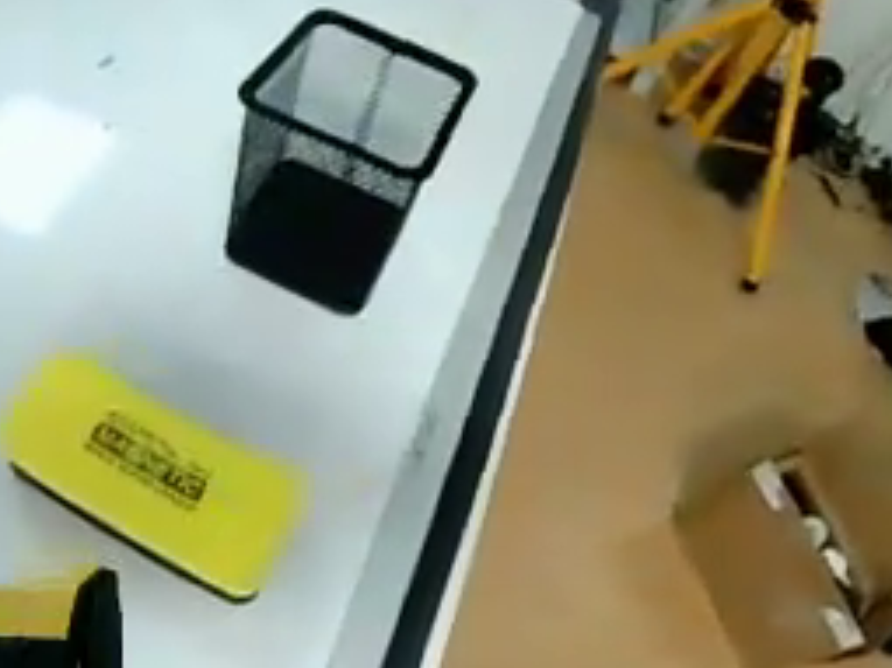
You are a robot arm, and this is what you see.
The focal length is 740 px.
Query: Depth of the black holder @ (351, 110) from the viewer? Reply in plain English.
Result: Close to 12.7 in.
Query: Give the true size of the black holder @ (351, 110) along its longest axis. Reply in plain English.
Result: Roughly 4.7 in.
